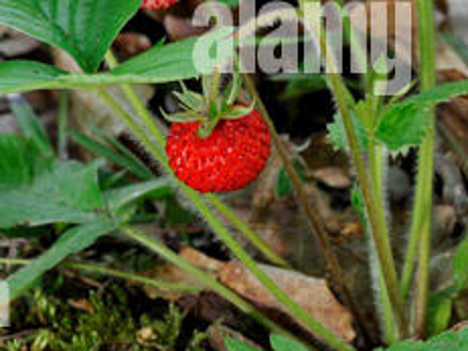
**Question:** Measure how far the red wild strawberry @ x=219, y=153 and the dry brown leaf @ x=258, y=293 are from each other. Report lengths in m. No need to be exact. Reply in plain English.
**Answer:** roughly 0.04 metres

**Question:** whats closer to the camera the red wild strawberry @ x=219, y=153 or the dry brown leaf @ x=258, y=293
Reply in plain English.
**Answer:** The red wild strawberry is nearer.

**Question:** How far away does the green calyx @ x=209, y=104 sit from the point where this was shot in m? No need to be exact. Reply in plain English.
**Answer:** Approximately 0.20 metres.

